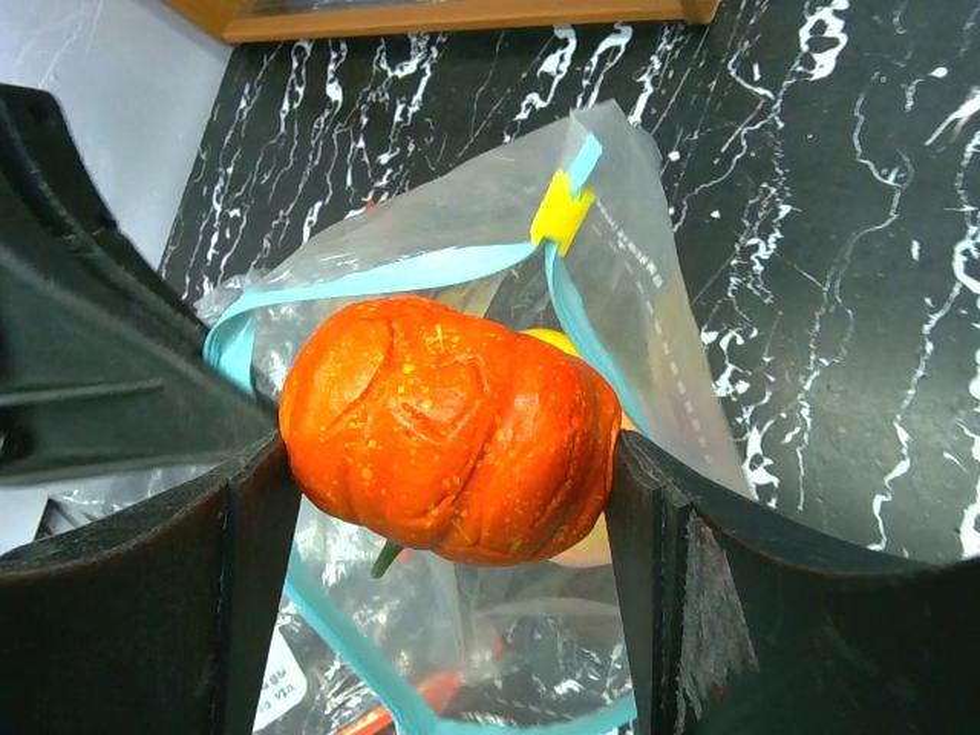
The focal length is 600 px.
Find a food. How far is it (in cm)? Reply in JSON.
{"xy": [440, 429], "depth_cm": 11.7}
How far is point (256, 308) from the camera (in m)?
0.16
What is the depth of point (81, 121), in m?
0.55
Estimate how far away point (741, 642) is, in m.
0.07
